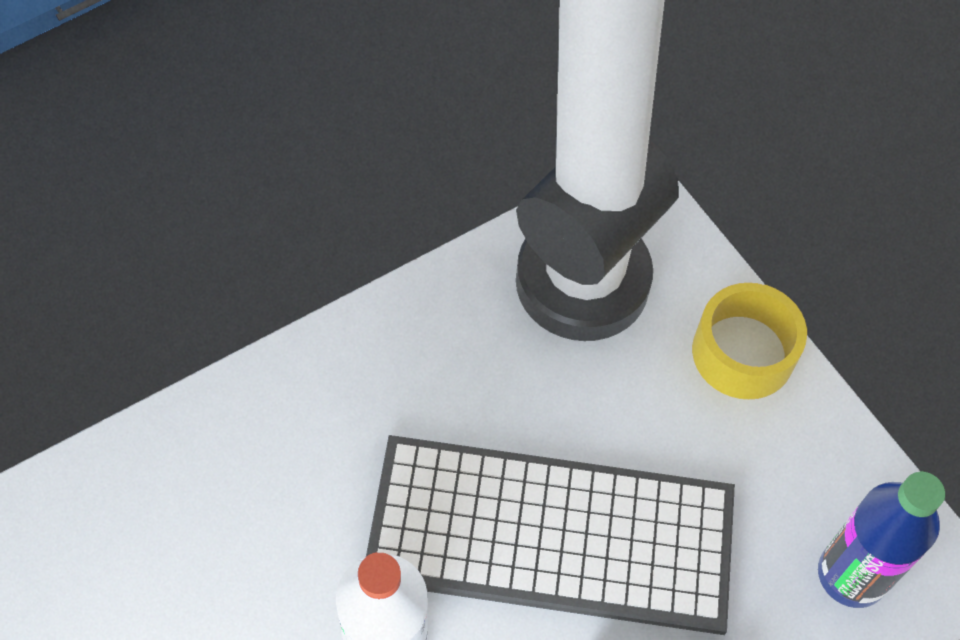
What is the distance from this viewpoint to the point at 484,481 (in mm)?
1159

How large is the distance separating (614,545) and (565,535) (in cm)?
4.1

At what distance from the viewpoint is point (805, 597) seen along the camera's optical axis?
1.14m

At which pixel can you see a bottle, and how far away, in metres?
(382, 600), 0.956 metres

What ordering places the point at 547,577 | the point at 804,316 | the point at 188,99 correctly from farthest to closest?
the point at 188,99, the point at 804,316, the point at 547,577

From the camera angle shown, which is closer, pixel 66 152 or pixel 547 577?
pixel 547 577

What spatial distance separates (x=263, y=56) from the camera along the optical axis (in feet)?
7.31

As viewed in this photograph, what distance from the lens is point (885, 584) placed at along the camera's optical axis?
3.541 ft

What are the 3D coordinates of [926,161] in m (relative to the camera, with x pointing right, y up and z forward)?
(0.710, 0.252, 2.170)

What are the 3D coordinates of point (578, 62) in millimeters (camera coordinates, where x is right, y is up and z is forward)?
(70, 183, 969)

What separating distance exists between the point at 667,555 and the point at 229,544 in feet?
1.20

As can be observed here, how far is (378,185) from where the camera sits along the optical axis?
2113 mm

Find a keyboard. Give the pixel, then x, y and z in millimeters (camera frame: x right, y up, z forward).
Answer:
[558, 533], at (66, -178, 1139)

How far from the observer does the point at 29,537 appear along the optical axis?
3.739 ft

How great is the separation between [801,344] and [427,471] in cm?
34.6

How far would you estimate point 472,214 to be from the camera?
6.867 ft

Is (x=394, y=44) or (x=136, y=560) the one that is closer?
(x=136, y=560)

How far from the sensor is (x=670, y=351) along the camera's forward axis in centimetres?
124.4

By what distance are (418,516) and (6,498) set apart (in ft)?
1.15
